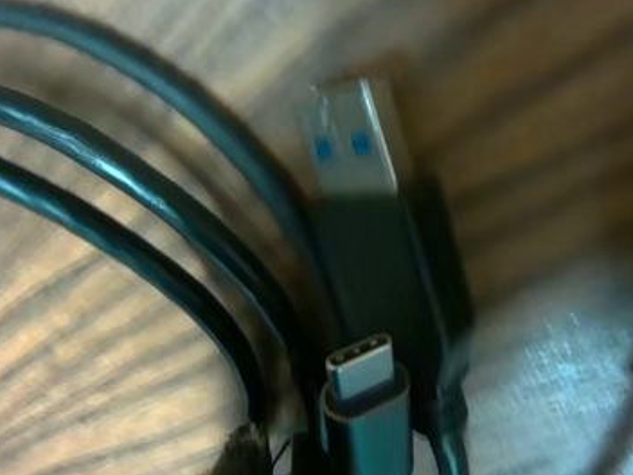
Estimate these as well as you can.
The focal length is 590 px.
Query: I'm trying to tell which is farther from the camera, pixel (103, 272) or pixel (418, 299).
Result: pixel (103, 272)
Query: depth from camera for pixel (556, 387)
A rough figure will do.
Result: 8 centimetres
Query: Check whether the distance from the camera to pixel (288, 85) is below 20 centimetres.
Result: yes
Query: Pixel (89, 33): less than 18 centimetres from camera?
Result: yes
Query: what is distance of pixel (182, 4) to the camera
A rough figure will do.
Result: 7 centimetres
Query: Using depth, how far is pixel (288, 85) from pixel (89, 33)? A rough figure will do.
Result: 3 centimetres
